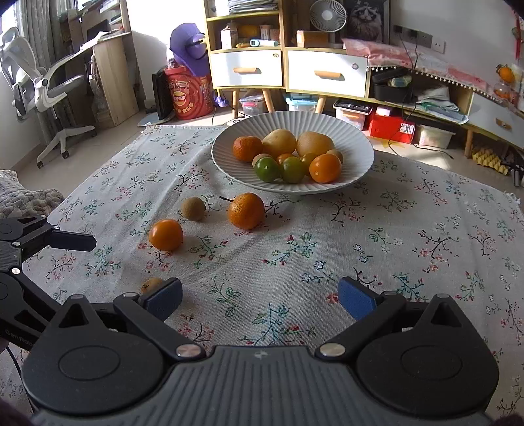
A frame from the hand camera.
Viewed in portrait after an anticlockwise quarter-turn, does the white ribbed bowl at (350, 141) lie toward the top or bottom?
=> top
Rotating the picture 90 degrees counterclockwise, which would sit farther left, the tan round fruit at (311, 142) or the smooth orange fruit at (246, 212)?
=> the tan round fruit
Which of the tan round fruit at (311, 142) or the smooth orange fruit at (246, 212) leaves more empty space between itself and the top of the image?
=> the smooth orange fruit
